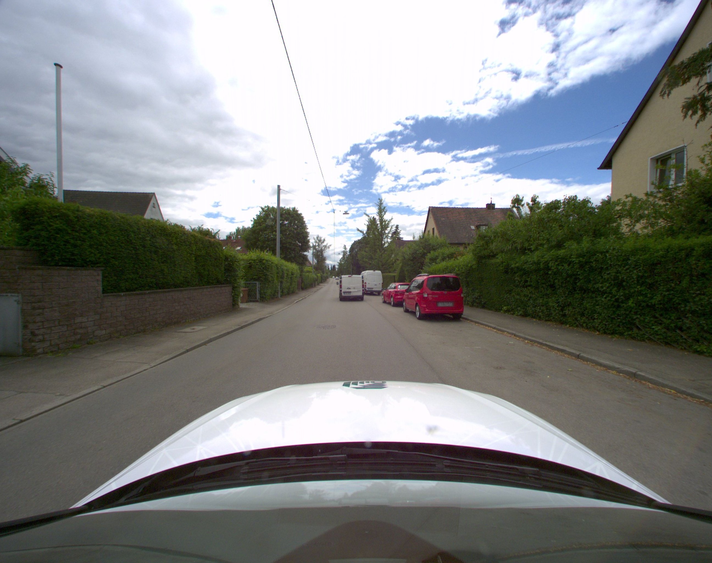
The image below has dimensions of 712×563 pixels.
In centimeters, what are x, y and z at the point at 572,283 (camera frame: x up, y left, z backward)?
(-9, -580, -731)

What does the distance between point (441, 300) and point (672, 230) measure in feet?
18.9

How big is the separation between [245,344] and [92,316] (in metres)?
3.53

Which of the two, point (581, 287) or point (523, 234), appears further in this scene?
point (523, 234)

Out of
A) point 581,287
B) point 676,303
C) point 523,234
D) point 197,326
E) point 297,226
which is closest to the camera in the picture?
point 676,303

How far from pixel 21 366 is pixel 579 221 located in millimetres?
12466

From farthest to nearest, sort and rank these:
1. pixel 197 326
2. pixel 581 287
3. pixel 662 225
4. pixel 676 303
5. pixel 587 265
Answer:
1. pixel 197 326
2. pixel 581 287
3. pixel 587 265
4. pixel 662 225
5. pixel 676 303

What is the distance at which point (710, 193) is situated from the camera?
5118 mm

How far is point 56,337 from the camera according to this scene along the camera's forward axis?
556cm

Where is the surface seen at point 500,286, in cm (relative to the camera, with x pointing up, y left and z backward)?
(-26, -563, -1072)

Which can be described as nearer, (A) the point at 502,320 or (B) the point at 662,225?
(B) the point at 662,225

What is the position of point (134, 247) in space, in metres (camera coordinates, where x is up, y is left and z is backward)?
(0.91, 6.35, -7.46)

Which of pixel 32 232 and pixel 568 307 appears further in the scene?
pixel 568 307

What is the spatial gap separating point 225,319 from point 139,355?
4.61 m

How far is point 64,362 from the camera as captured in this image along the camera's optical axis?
4824mm

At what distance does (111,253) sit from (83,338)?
82.5 inches

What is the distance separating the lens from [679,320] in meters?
5.08

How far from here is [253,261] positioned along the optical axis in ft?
56.7

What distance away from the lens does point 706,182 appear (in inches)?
201

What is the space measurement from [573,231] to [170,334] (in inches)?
448

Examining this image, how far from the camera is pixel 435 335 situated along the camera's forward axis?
23.3ft

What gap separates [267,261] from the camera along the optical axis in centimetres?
1767

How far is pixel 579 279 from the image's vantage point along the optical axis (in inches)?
273
